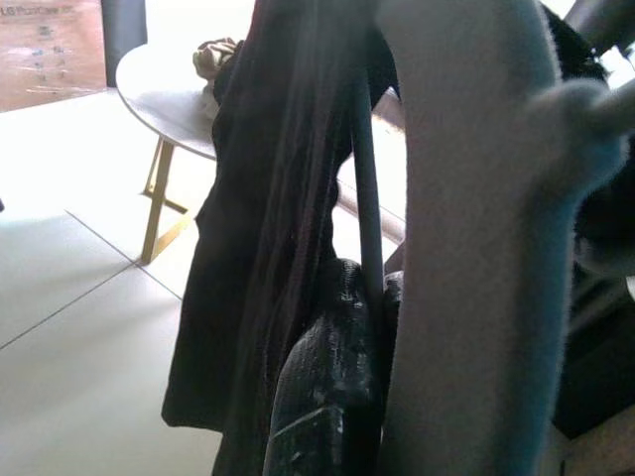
Which one's nearer, point x=95, y=378 or point x=616, y=137? Reply in plain English.
Of point x=95, y=378 and point x=616, y=137, nearest the camera position is point x=616, y=137.

Checking: how far is point x=187, y=137 from my camera right now? I need it in cm. Reply in plain English.
Relative to the camera, point x=187, y=137 sits at a depth of 75.4cm.

Point x=26, y=205 further away than point x=75, y=340? Yes or no?
yes

How far is it from point x=26, y=205 over to point x=95, y=378? I need it in cm. Reply in plain English.
The Euclidean distance from point x=26, y=205 to point x=95, y=378 measures 51.0cm.

Check: point x=504, y=408 nearer than 6cm to camera? Yes or no?
no

How far is point x=616, y=137 from point x=504, y=408? I need it in cm. Reply in plain English.
Taking depth into account, point x=616, y=137 and point x=504, y=408 are 5.0cm apart.

Next, the distance between point x=105, y=334 and point x=75, y=340. I need it in cm. Reply in plain English.
As the crow flies, point x=105, y=334 to point x=75, y=340 is 5.7cm.

Give me the range from the camera to point x=105, y=334. I need it in cm. Reply in plain English.
Measured from the camera, point x=105, y=334 is 87.4cm away.

